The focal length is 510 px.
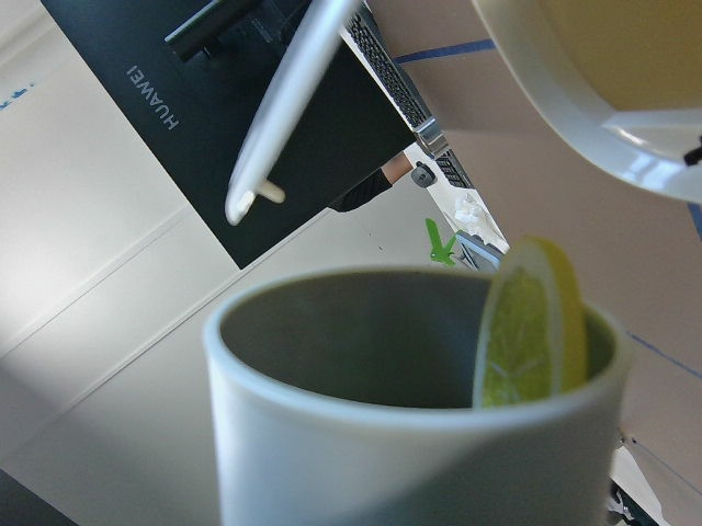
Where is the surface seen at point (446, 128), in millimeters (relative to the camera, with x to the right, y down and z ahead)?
(130, -183, 700)

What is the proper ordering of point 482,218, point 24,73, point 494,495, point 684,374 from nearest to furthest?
point 494,495, point 684,374, point 482,218, point 24,73

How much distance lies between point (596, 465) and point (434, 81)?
60.0 cm

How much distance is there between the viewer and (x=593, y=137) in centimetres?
17.0

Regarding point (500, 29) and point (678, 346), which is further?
point (678, 346)

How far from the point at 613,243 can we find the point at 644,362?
0.233m

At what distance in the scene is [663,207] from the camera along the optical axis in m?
0.399

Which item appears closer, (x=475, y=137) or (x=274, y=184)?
(x=475, y=137)

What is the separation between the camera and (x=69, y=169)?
92.48 inches

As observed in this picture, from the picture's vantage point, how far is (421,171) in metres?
1.323

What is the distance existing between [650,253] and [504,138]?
196 mm

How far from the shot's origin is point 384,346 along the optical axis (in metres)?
0.139

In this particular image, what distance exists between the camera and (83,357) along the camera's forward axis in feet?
8.525

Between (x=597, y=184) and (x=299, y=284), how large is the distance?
411 millimetres

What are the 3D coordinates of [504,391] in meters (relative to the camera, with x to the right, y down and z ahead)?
(0.035, 0.030, 0.117)

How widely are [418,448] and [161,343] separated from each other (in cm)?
281.8

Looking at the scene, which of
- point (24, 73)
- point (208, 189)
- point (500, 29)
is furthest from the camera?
point (24, 73)

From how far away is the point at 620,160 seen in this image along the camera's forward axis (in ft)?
0.537

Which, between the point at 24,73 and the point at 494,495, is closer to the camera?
the point at 494,495

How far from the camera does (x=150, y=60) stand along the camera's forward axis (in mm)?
724

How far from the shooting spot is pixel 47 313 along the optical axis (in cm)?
250.2

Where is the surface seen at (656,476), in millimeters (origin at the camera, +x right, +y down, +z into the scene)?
(588, 416, 976)

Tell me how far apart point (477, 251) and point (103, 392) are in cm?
224.1
